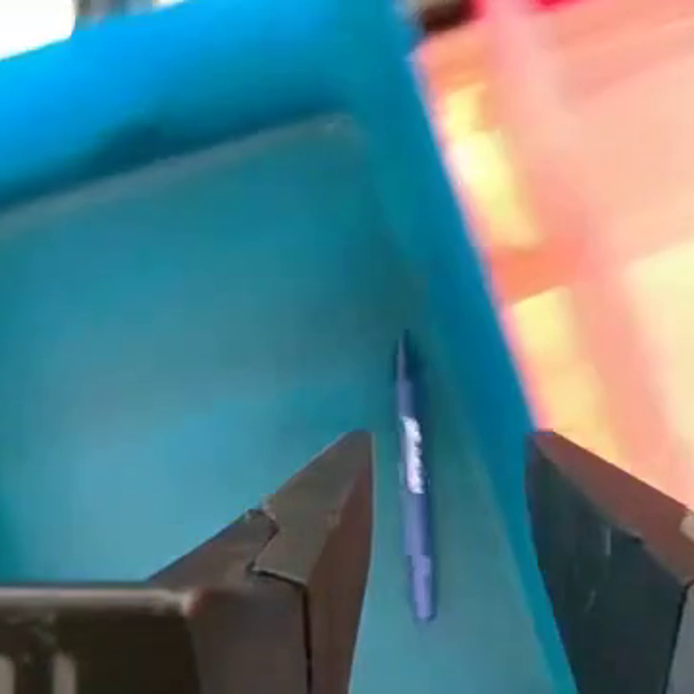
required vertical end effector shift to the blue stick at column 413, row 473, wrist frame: 49 millimetres down
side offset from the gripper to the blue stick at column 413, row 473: 7 millimetres to the left
